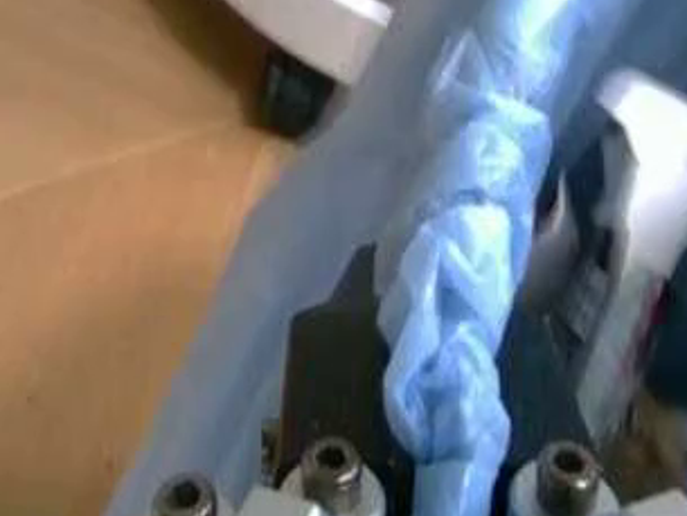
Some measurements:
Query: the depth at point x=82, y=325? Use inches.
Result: The depth is 17.3 in.
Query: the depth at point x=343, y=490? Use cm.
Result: About 9.5 cm.
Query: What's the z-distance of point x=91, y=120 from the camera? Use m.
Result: Looks like 0.501 m.
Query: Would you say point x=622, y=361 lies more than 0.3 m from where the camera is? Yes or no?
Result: no
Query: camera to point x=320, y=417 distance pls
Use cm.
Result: 10.7 cm, roughly.
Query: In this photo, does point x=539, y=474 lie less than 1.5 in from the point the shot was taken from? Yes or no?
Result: no
